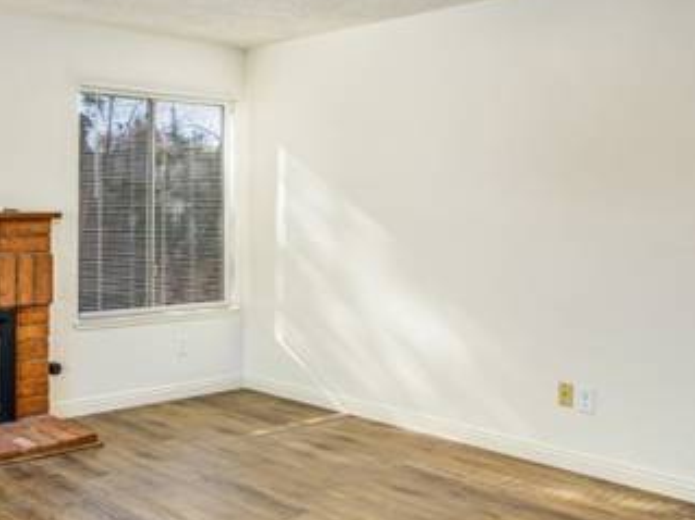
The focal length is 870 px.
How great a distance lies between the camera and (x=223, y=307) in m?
6.13

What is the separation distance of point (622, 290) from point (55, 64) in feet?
11.2

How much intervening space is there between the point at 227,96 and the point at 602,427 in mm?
3267

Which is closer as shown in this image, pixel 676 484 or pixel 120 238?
pixel 676 484

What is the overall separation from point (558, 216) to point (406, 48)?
139 cm

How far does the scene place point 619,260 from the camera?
4353 millimetres

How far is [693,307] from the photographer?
13.5 ft

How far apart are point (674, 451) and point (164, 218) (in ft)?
11.0

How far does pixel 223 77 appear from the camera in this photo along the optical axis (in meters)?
5.99

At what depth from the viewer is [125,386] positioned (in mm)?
5531

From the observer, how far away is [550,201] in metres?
4.60

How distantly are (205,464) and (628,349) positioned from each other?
2.14 meters

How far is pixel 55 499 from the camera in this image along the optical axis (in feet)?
12.5

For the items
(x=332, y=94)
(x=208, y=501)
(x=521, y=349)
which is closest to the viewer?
(x=208, y=501)

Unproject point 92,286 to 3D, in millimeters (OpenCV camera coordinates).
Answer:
(-1630, 167, 5384)

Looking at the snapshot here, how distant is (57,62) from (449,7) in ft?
7.63

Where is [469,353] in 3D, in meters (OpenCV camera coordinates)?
(0.66, 0.52, 4.96)

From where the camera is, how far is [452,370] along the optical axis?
16.5ft

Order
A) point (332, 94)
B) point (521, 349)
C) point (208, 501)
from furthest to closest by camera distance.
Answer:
point (332, 94), point (521, 349), point (208, 501)

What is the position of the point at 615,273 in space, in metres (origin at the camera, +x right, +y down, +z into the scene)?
(1.26, 0.06, 4.38)

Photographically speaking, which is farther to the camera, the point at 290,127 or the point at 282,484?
the point at 290,127

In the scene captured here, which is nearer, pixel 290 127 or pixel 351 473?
pixel 351 473

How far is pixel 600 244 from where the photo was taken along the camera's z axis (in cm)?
442
